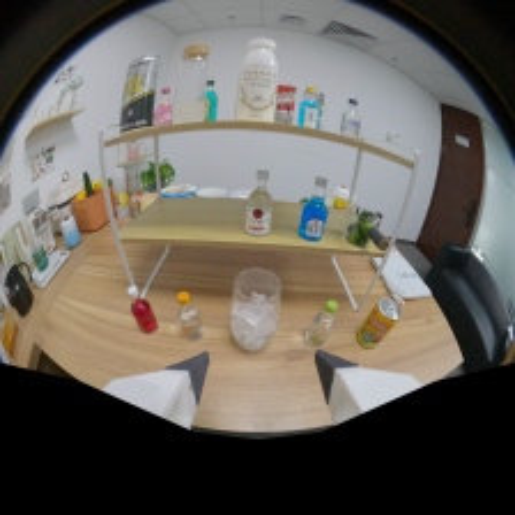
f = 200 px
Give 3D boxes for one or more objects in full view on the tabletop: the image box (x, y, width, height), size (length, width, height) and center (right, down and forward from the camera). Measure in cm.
1. yellow drink can: [356, 297, 44, 52], [5.8, 4.0, 9.5], [21.2, 12.8, 30.1] cm
2. red liquid bottle: [129, 287, 30, 46], [3.6, 2.3, 9.7], [-19.4, 9.7, 29.1] cm
3. clear glass with ice: [230, 269, 50, 83], [7.0, 6.5, 13.0], [-0.4, 9.2, 29.3] cm

